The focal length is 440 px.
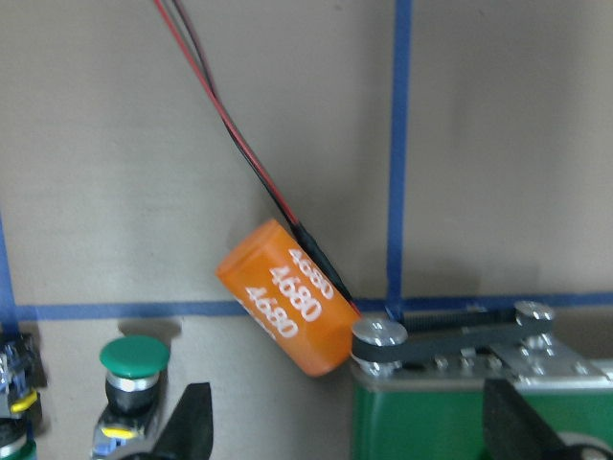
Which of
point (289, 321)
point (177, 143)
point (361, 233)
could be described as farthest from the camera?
point (361, 233)

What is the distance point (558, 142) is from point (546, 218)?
4.8 cm

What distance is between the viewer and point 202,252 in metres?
0.273

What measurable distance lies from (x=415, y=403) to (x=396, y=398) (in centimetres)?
1.1

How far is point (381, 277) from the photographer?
28.5 centimetres

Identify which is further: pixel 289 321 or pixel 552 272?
pixel 552 272

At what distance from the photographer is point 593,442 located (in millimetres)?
236

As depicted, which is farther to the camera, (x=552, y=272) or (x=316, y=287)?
(x=552, y=272)

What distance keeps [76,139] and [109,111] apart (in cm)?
2.5

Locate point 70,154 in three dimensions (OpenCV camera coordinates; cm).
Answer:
(-13.7, -4.4, 25.4)

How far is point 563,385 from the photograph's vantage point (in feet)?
0.745

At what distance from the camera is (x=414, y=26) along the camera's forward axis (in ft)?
0.839

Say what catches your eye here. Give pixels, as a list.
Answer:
- thin red-and-black wire [239,144]

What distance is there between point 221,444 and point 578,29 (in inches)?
13.63

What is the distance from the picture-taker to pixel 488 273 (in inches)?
11.44

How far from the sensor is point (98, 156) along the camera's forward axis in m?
0.256

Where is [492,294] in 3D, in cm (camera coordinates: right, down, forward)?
(12.1, 4.2, 29.4)

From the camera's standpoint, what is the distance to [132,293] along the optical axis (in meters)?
0.274
